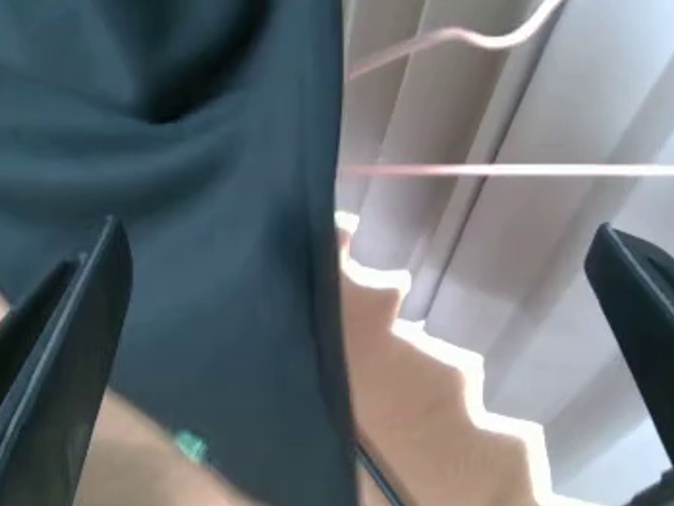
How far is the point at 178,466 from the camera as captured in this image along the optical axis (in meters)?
1.139

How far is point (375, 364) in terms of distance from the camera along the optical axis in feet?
4.397

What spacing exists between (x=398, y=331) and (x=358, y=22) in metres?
0.663

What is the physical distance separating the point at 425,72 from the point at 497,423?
733mm

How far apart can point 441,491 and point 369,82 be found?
783 millimetres

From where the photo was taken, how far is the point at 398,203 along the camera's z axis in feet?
4.039

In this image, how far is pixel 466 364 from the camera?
4.381 ft

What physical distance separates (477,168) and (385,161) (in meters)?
0.239

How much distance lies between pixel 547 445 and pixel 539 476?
65 millimetres

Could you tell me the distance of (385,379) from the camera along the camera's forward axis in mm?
1323

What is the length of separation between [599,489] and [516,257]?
18.66 inches

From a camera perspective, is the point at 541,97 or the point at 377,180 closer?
the point at 541,97

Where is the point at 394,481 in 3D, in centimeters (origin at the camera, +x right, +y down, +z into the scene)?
(11.2, 44.7, 120.0)

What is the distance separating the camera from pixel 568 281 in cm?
95.1

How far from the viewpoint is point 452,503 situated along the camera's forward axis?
1195mm

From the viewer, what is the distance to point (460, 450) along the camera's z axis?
1.257 metres

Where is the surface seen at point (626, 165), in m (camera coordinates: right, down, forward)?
(0.358, -0.108, 0.785)

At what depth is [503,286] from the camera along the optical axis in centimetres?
110.1

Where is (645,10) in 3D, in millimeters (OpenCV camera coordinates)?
(328, -258, 680)
